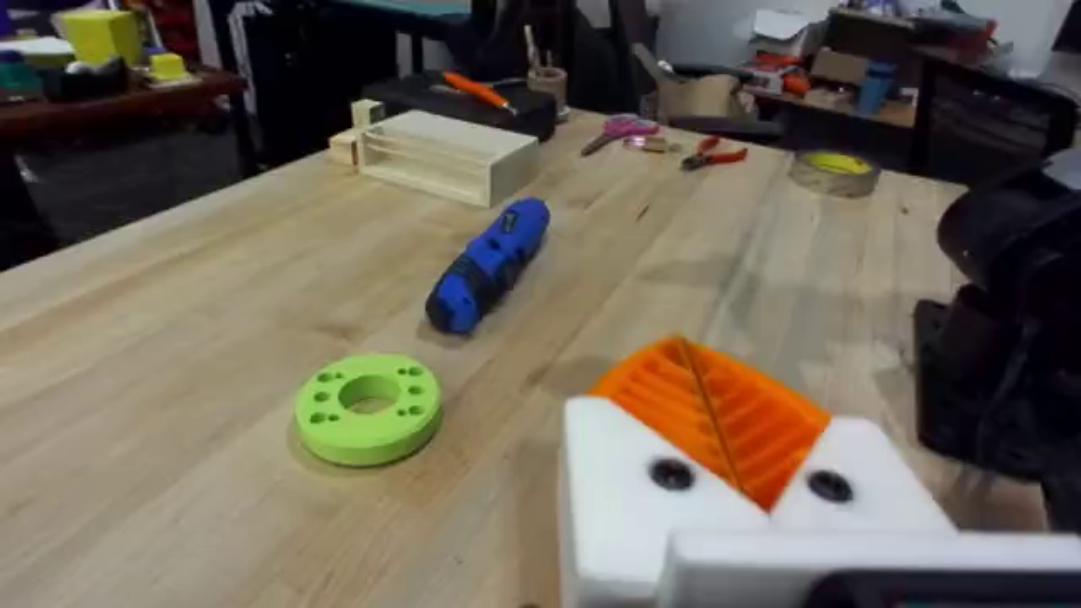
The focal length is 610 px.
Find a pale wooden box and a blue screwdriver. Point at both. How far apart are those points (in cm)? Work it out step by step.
Pale wooden box: at (440, 152), depth ≈ 70.5 cm
Blue screwdriver: at (492, 266), depth ≈ 50.2 cm
Offset across the image ≈ 16.2 cm
Depth offset = 70.5 - 50.2 = 20.3 cm
Total distance = sqrt(offset across the image^2 + depth offset^2) = sqrt(16.2^2 + 20.3^2) = 26.0 cm
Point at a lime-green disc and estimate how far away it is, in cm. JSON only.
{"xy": [369, 407], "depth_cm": 40.0}
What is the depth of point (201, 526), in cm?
32.4
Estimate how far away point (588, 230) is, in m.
0.650
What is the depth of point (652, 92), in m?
1.592
